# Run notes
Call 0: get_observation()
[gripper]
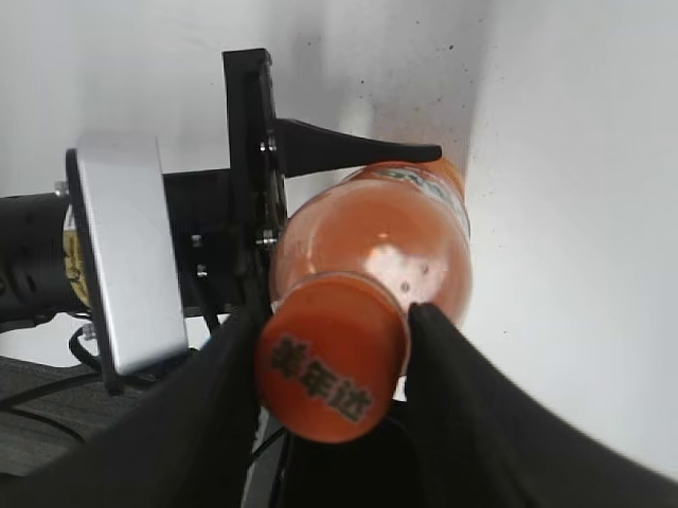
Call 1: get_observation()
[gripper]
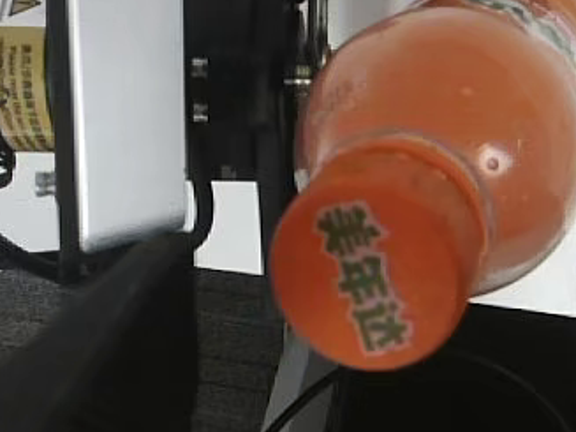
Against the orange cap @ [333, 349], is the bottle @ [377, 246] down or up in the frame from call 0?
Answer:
up
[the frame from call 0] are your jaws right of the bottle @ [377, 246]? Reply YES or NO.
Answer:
NO
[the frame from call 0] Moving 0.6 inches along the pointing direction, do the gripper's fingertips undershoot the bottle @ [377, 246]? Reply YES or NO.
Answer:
YES
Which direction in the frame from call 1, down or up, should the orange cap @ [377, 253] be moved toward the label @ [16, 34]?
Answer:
up
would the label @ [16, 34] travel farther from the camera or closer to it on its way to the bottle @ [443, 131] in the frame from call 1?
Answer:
closer
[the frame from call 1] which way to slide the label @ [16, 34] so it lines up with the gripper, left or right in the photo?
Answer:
right
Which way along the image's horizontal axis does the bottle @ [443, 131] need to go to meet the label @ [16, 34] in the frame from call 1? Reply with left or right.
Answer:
left
